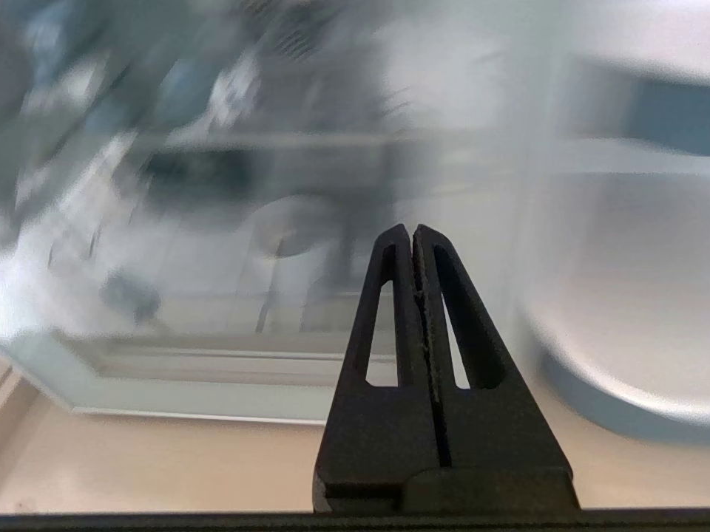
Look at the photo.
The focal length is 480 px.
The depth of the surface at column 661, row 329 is 44.4 cm.
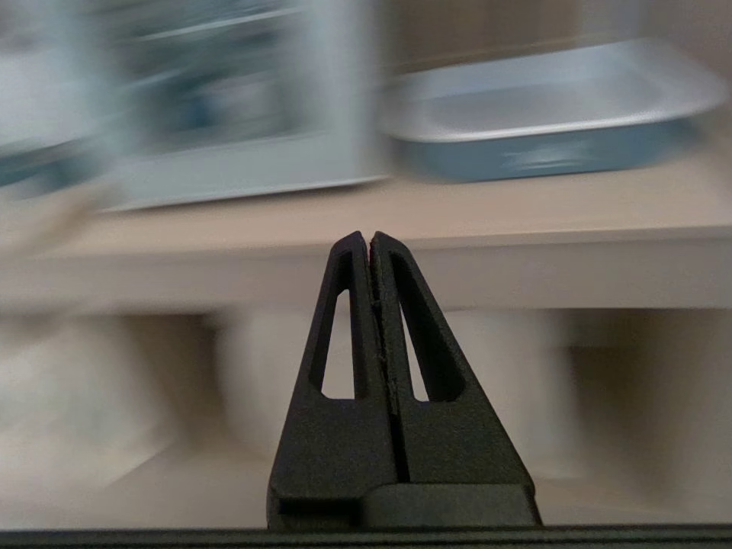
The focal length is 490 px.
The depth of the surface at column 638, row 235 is 48.1 cm.
